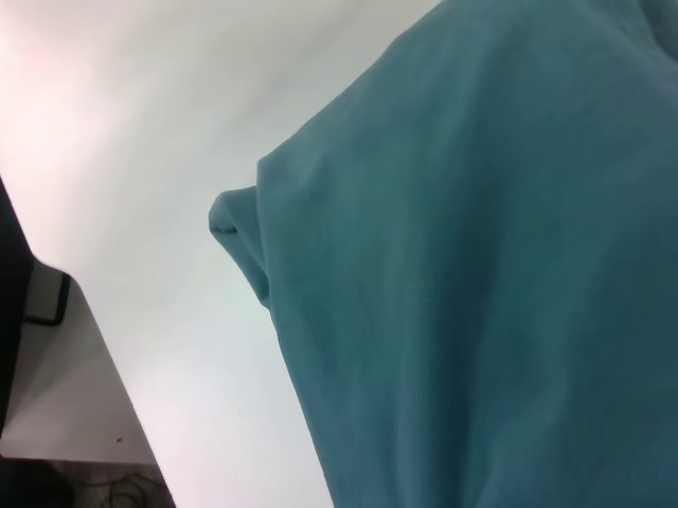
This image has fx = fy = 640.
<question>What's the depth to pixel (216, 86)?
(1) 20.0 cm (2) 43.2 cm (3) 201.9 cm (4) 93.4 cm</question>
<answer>2</answer>
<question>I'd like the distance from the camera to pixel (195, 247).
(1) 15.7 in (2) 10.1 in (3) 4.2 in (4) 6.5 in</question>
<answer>1</answer>
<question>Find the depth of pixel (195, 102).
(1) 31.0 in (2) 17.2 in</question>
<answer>2</answer>
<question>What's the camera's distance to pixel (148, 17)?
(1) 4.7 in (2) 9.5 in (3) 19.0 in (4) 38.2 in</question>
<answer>3</answer>
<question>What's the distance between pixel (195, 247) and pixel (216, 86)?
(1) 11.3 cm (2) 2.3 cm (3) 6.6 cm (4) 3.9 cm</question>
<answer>1</answer>
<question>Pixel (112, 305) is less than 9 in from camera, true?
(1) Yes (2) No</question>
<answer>2</answer>
